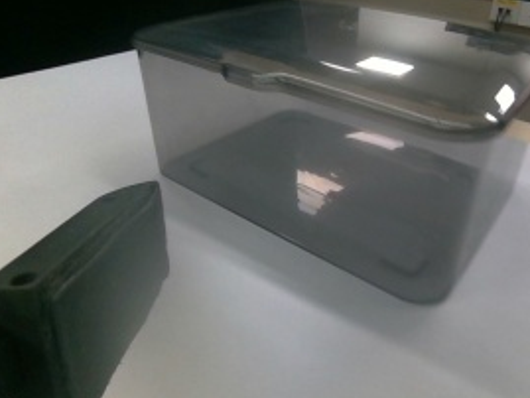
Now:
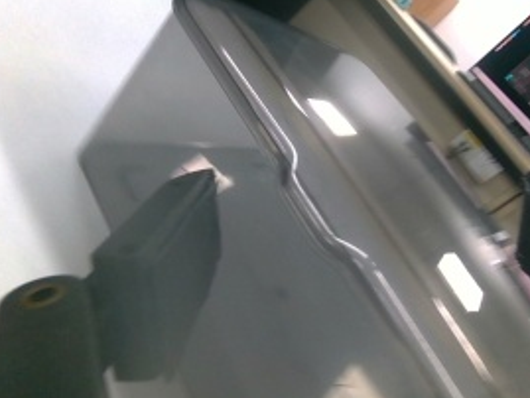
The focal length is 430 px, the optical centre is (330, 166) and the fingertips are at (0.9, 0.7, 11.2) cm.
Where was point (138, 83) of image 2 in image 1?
[155, 106]
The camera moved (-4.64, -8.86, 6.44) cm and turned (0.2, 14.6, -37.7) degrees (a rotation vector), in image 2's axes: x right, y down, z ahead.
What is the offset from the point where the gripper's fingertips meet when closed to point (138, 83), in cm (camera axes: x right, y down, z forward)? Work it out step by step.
Same point in image 1: (155, 106)
Lens distortion: small
With the camera's turn undone = (155, 106) rotated by (-0.2, -14.6, 37.7) degrees = (106, -45)
Disparity in y = -45 - 83 = -128 px
Pixels from centre = -45 - 166 = -211 px
Depth = (focal length · move down - pixels from centre · move ahead) / disparity = (430 · (-8.86) - (-211) · 6.44) / (-128) = (-3809.8 - (-1358.84)) / (-128) = -2450.96 / (-128) = 19.1 cm
Right of the camera = (x - centre x) · depth / focal length = (138 - 330) · 19.1 / 430 = -8.5 cm
Down from the camera = (y - centre y) · depth / focal length = (83 - 166) · 19.1 / 430 = -3.7 cm
Offset = (right, down, depth) - fingertips = (-8.5, -3.7, 19.1) - (0.9, 0.7, 11.2) = (-9.4, -4.4, 7.9) cm
If I closed now, would that point be between the fingertips? no
